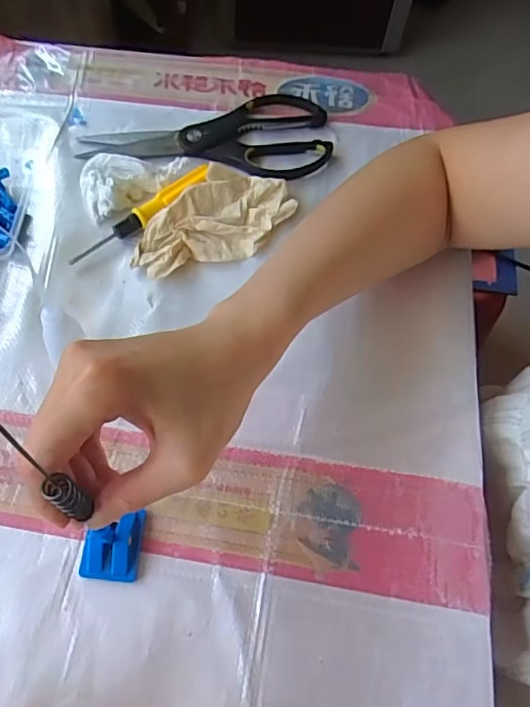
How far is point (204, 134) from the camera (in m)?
0.481
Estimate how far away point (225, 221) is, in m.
0.417
